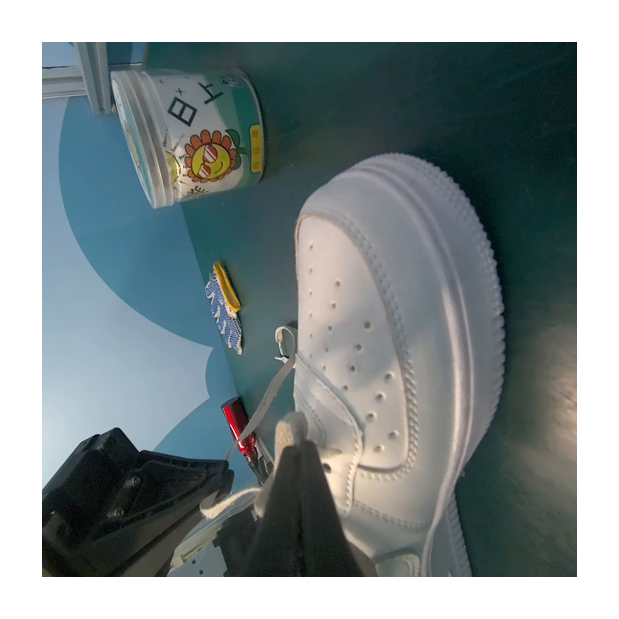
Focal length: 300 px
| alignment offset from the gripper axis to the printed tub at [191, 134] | left 6 cm, up 8 cm |
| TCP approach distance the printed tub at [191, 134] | 15 cm |
